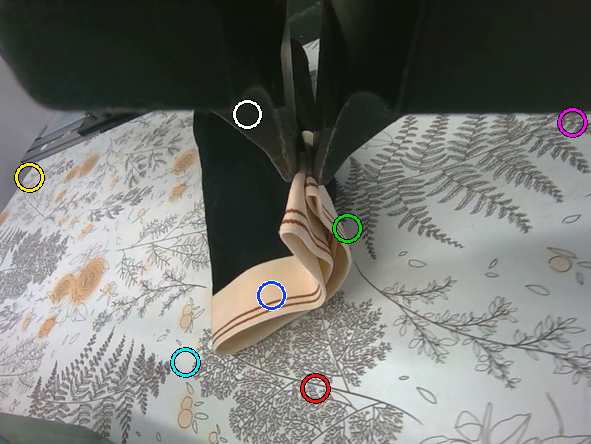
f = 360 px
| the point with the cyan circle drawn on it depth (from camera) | 8.8in |
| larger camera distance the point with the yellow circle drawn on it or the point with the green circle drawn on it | The point with the yellow circle drawn on it |
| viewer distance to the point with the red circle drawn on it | 6.8in |
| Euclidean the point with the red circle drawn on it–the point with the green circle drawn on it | 3.4in |
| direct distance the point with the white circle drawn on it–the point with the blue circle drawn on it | 5.1in |
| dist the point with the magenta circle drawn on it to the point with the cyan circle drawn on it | 9.8in |
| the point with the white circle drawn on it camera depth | 3.1in |
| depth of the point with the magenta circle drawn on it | 6.9in |
